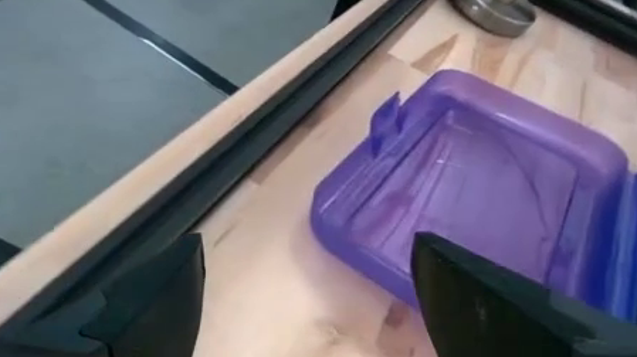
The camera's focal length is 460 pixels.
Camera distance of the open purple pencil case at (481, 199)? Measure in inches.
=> 11.8 inches or so.
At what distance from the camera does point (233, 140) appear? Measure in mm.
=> Depth: 236 millimetres.
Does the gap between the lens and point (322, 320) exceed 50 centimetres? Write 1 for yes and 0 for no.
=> 0
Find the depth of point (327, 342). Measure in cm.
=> Around 19.9 centimetres.
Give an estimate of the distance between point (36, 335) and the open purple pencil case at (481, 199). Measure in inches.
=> 11.0 inches
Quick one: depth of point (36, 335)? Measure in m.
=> Point (36, 335) sits about 0.057 metres away.
